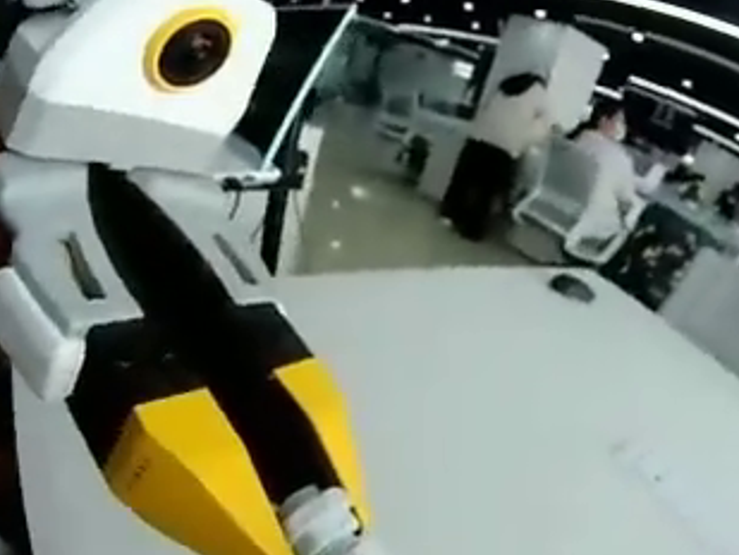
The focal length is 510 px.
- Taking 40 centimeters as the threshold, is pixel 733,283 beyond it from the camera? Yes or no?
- yes
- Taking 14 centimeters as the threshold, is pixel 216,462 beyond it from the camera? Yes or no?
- no
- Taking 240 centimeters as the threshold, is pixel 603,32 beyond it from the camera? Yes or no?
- yes
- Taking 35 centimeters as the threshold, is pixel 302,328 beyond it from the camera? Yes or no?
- yes
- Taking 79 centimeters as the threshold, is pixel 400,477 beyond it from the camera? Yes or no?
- no
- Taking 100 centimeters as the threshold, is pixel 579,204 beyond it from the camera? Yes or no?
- yes
